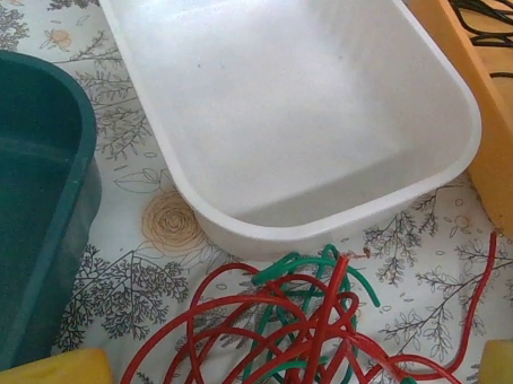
[request] If this image were displayed mirrored, would the part of the orange tray near (497,183) show up on the left or right half?
(1) left
(2) right
[reply] 1
[request] Hit the orange tray near (497,183) sideways toward the nearest side edge of the frame. Which way is that, left or right?
(1) left
(2) right
[reply] 2
